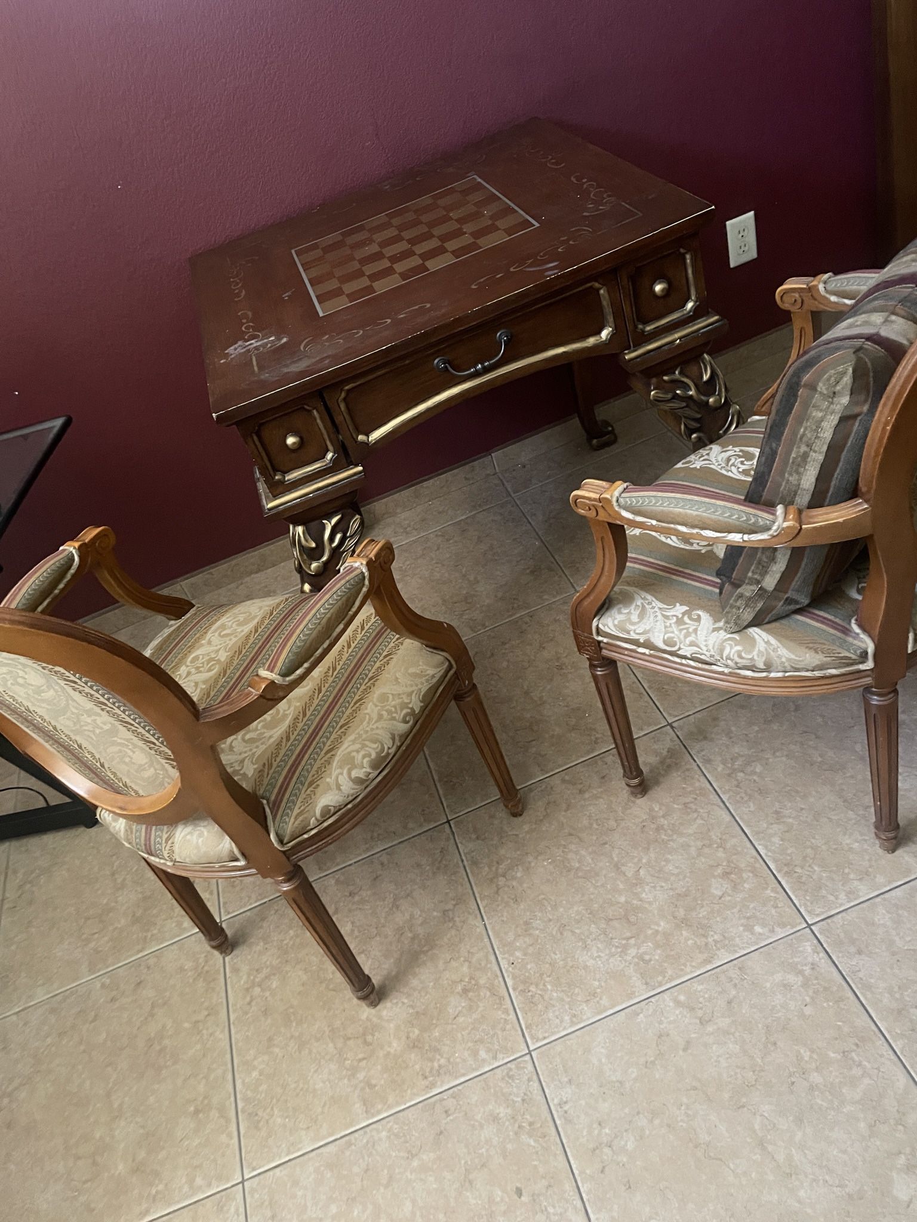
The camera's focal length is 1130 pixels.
Tip to tip, the striped upholstered seat cushion located at (307, 737) measures about 2 feet.
Along its longest axis, the antique chess table measures 3 feet.
The z-distance from the camera to the striped upholstered seat cushion located at (307, 737) is 6 feet.
Between the wooden table drawer located at (477, 361) and the chair armrest located at (702, 530), the physically larger object is the wooden table drawer.
Comparing the antique chess table and the chair armrest located at (702, 530), the smaller distance from the camera belongs to the chair armrest.
